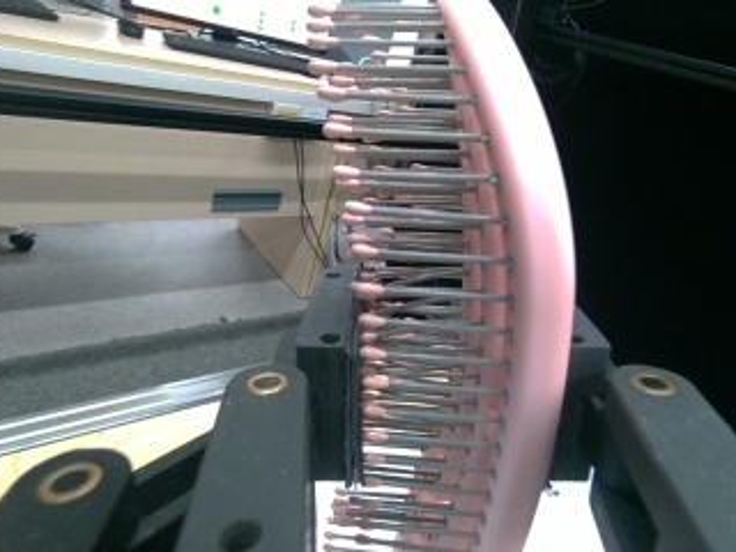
**How much more depth does the surface at (19,267) have than the surface at (617,277)?**
Around 0.360 m, I think.

**How far from the camera would you say the hairbrush seen at (518,231) is?**
0.072 m.

**At what distance from the camera does the surface at (617,175) appear?**
Roughly 1.168 m from the viewpoint.

**camera to the surface at (159,26) distance pls**
It's 1.455 m away.

**Is the surface at (695,106) nearer to the point the photo was taken from than the surface at (431,433)? Return a boolean.**
false

